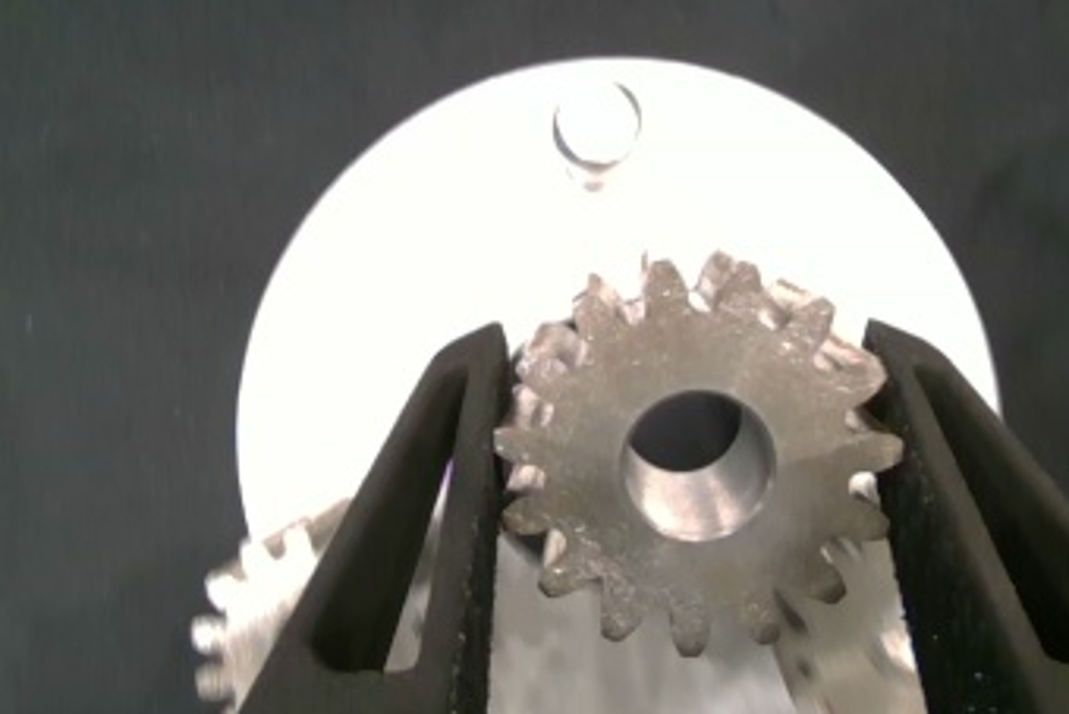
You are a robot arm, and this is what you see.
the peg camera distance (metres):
0.15
